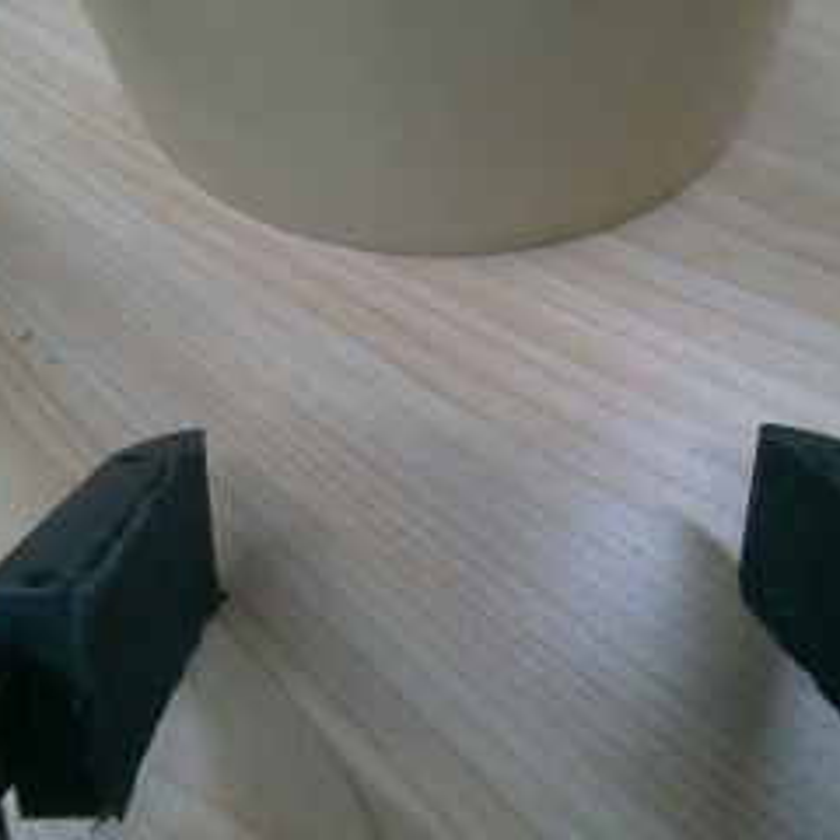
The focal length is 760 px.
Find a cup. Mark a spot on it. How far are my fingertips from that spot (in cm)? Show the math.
Where the fingertips would meet: pixel (475, 463), depth: about 11.2 cm
Cup: pixel (414, 127), depth: about 11.0 cm
Ahead = object depth - fingertip depth = 11.0 - 11.2 = -0.2 cm
Right of the fingertips: about -0.9 cm
Down from the fingertips: about -4.9 cm
Total distance = sqrt(ahead^2 + right^2 + down^2) = sqrt((-0.2)^2 + (-0.9)^2 + (-4.9)^2) = 5.0 cm
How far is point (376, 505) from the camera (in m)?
0.109
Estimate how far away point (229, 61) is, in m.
0.109
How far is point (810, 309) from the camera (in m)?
0.126
